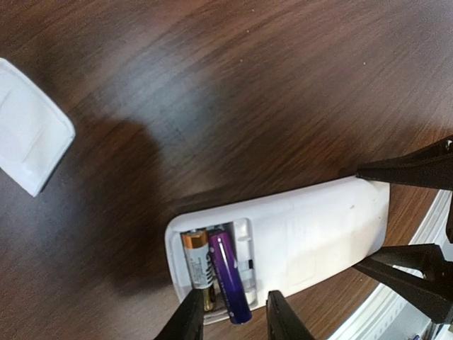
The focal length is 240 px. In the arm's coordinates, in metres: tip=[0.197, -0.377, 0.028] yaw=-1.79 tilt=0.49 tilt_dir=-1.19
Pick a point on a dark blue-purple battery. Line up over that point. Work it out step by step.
Dark blue-purple battery: pixel (222, 258)
Going straight down, the gripper lands at: (235, 300)
Offset right in the image: about -0.005 m
Offset up in the image: about 0.020 m
Image right, in the arm's axes = (cos(yaw), sin(yaw)) = (cos(-1.79), sin(-1.79)) = (-0.217, -0.976)
Image up, in the arm's axes = (-sin(yaw), cos(yaw)) = (0.976, -0.217)
Move = offset right * image right + offset up * image up = -0.005 * (-0.217, -0.976) + 0.020 * (0.976, -0.217) = (0.021, 0.001) m
Target = tip + move = (0.197, -0.377) + (0.021, 0.001) = (0.218, -0.376) m
Length of the move = sqrt(0.021^2 + 0.001^2) = 0.021 m
Already lined up (within 0.02 m)? 0.021 >= 0.02, so no
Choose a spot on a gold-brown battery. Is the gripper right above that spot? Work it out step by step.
Gold-brown battery: pixel (195, 244)
Going straight down, the gripper lands at: (235, 300)
Offset right in the image: about -0.015 m
Offset up in the image: about 0.027 m
Image right, in the arm's axes = (cos(yaw), sin(yaw)) = (cos(-1.79), sin(-1.79)) = (-0.217, -0.976)
Image up, in the arm's axes = (-sin(yaw), cos(yaw)) = (0.976, -0.217)
Move = offset right * image right + offset up * image up = -0.015 * (-0.217, -0.976) + 0.027 * (0.976, -0.217) = (0.030, 0.009) m
Target = tip + move = (0.197, -0.377) + (0.030, 0.009) = (0.227, -0.368) m
Length of the move = sqrt(0.030^2 + 0.009^2) = 0.031 m
Lined up (within 0.02 m)? 0.031 >= 0.02, so no
